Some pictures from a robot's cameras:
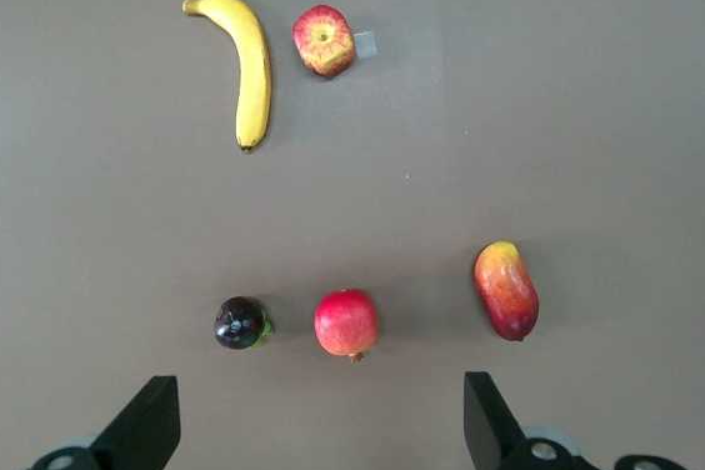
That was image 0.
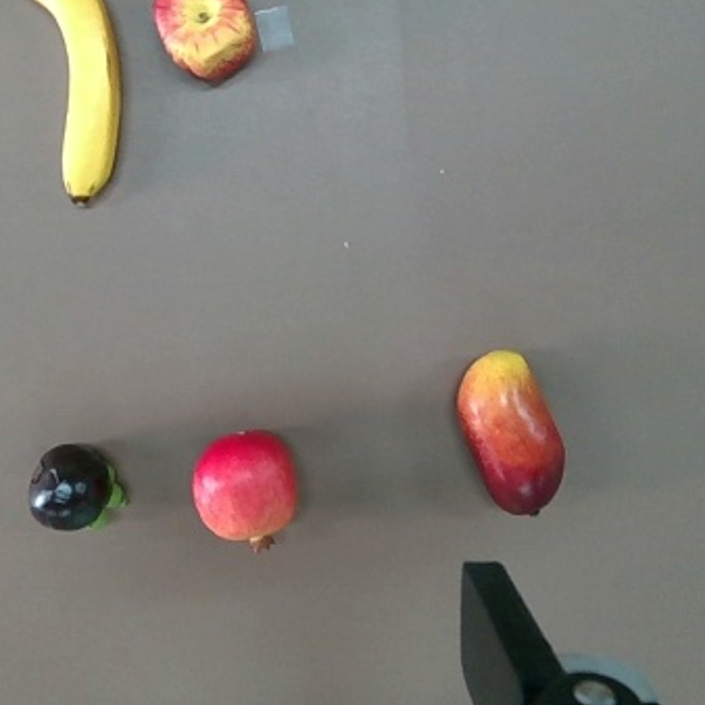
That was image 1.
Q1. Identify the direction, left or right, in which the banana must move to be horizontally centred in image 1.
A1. right

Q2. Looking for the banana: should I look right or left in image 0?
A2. left

